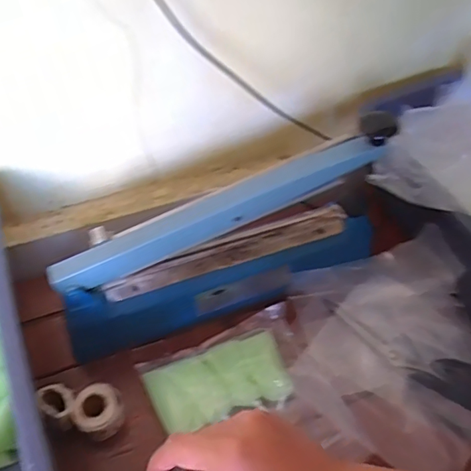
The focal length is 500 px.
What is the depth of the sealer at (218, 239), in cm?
57.7
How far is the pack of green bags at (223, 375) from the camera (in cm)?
55.3
